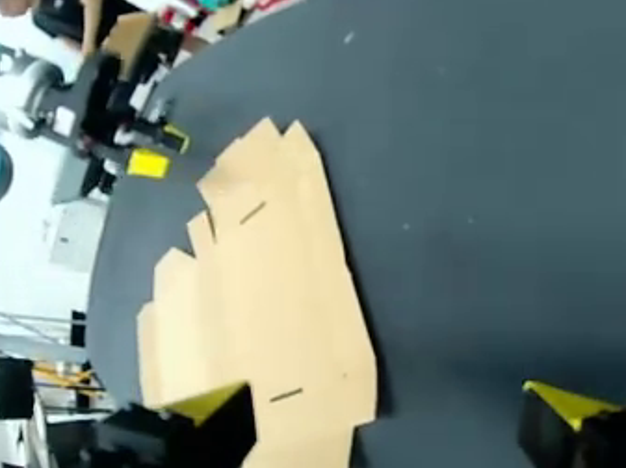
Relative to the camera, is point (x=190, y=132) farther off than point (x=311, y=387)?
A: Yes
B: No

A

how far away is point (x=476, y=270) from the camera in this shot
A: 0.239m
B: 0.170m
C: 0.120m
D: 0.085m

A

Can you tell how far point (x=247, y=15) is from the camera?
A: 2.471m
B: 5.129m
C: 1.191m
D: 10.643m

A

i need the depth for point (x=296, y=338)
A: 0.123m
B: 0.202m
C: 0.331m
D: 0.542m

C

